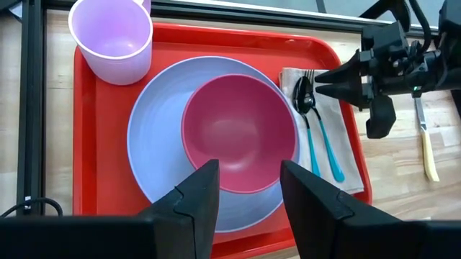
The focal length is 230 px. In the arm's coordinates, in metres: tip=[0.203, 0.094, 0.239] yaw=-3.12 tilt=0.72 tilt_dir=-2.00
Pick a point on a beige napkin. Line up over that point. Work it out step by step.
Beige napkin: at (327, 104)
Spot straight below the gripper: (177, 190)
Error right in the picture ≈ 0.265 m
Error up in the picture ≈ 0.161 m
Picture right, in the arm's axes = (cos(yaw), sin(yaw)) = (cos(-3.12), sin(-3.12)) = (-1.000, -0.022)
Picture up, in the arm's axes = (-sin(yaw), cos(yaw)) = (0.022, -1.000)
Move = error right × picture right + error up × picture up = 0.265 × (-1.000, -0.022) + 0.161 × (0.022, -1.000) = (-0.261, -0.167) m
Goal = tip + move = (0.203, 0.094) + (-0.261, -0.167) = (-0.058, -0.073) m
Length of the move = √((-0.261)² + (-0.167)²) = 0.310 m
Lined up already (within 0.02 m)? 0.310 ≥ 0.02, so no
